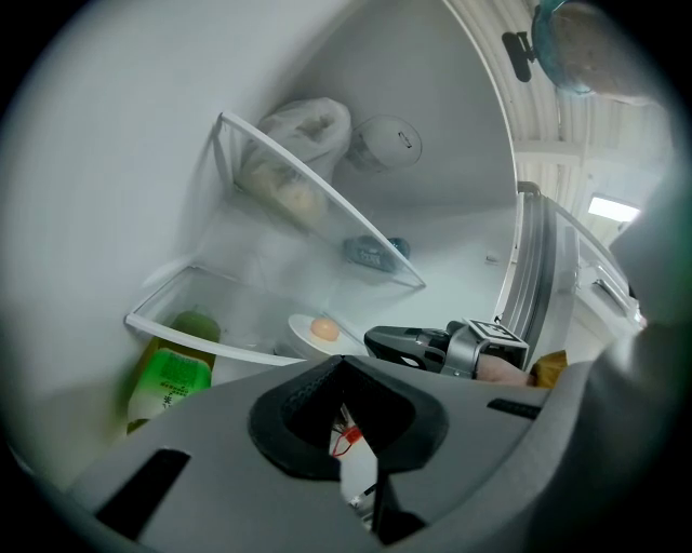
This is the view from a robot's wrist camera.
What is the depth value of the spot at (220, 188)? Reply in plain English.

Estimated at 229 mm.

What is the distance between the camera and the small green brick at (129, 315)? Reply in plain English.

I can't find the small green brick in this picture.

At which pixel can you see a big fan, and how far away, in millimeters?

I don't see a big fan.

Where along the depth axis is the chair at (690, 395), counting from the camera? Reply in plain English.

This image doesn't seem to have a chair in it.

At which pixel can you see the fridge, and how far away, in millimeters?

(454, 185), 279 mm

